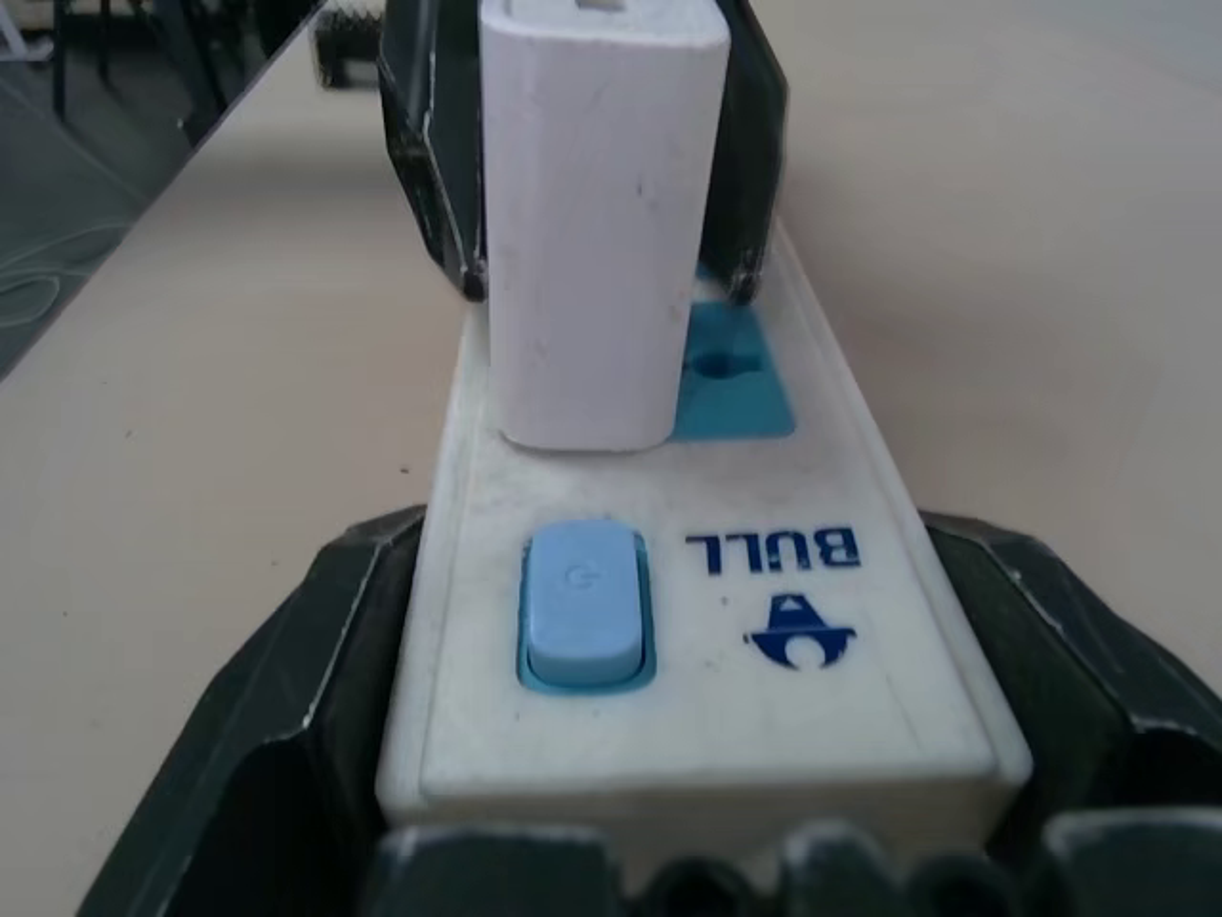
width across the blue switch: 1.1 centimetres.
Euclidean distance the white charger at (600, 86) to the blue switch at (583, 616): 4.9 centimetres.
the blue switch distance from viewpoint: 7.1 centimetres.
